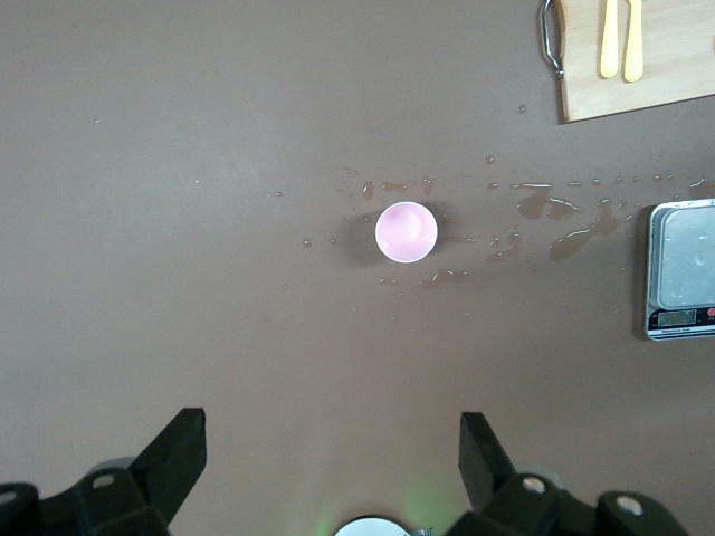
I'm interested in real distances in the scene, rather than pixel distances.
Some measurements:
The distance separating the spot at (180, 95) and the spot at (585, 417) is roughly 78 cm.
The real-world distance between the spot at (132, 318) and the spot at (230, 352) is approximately 16 cm.
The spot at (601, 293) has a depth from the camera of 65 cm.
